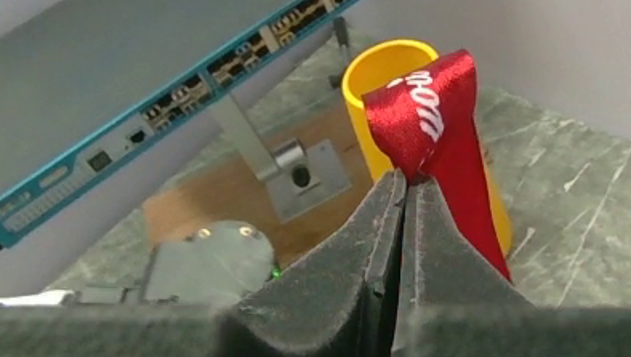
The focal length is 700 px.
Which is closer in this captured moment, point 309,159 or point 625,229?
point 625,229

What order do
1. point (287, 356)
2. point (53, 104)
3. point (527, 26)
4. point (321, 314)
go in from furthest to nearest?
point (527, 26), point (53, 104), point (321, 314), point (287, 356)

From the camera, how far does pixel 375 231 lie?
107 mm

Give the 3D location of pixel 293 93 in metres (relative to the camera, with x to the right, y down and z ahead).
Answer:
(-0.030, -0.131, 1.079)

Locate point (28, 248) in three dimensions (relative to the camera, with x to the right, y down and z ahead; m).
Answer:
(-0.369, 0.088, 0.999)

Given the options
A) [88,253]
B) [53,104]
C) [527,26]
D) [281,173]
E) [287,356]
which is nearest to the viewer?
[287,356]

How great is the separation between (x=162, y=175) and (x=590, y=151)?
61.2cm

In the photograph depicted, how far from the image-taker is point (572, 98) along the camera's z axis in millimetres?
813

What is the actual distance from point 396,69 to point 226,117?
0.851 feet

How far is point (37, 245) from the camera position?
1.004 metres

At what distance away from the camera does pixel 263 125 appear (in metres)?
1.057

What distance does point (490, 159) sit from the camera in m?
0.846

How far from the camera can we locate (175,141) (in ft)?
3.473

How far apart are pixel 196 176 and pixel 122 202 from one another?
0.361 feet

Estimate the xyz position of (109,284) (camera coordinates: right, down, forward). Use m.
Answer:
(-0.256, 0.131, 0.962)

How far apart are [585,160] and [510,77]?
164 mm

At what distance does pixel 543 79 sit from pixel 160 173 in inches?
22.35

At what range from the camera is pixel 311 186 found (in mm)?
900

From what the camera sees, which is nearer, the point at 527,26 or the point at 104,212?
the point at 527,26

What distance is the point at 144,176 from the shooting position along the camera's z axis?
1056 millimetres

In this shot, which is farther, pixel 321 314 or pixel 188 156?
pixel 188 156

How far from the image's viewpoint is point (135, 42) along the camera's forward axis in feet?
2.280

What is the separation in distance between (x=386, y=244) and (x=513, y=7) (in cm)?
73.5
